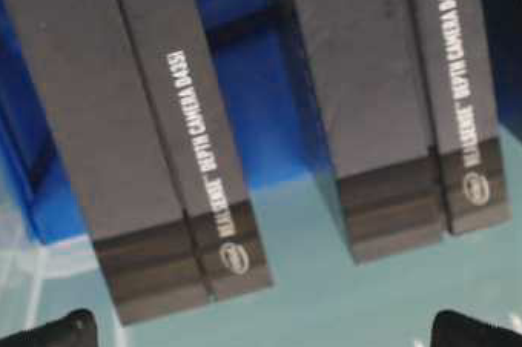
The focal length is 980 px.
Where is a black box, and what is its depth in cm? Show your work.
Position in the image: (453, 39)
Endpoints: (429, 85), (489, 75)
Apparent size = √((489 - 429)² + (85 - 75)²) = 61 px
Actual size ≈ 1.9 cm
Distance = focal length × actual size / apparent size = 980 × 1.9 / 61 = 30.5 cm
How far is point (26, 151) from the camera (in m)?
0.381
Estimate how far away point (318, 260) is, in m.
0.350
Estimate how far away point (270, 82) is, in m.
0.384
